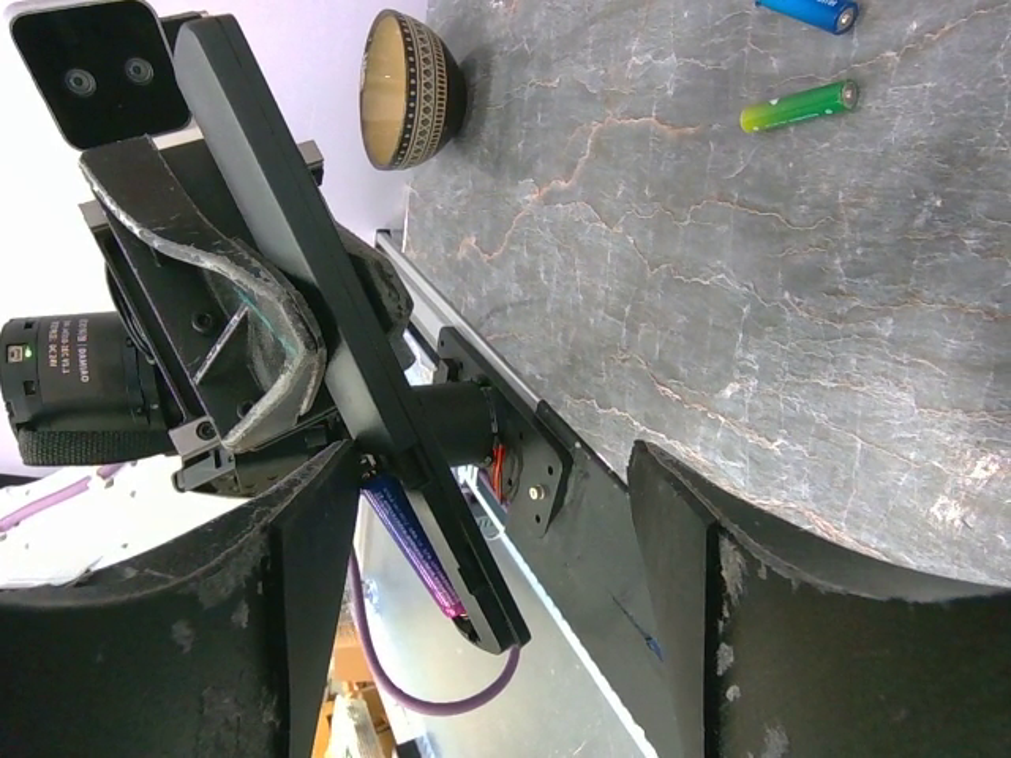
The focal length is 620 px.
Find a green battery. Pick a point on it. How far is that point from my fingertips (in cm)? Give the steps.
Where the fingertips would meet: pixel (493, 455), depth ≈ 14.9 cm
Green battery: pixel (833, 98), depth ≈ 21.1 cm
Forward = object depth − fingertip depth = 21.1 − 14.9 = 6.2 cm
Right of the fingertips ≈ 11.7 cm
Down from the fingertips ≈ -11.6 cm
Straight-line distance = √(forward² + right² + down²) = √(6.2² + 11.7² + (-11.6)²) = 17.6 cm
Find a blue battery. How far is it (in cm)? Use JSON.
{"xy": [838, 22], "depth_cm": 21.0}
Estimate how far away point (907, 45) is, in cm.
19.8
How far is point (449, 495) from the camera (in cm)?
13.5
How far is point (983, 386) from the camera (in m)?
0.188
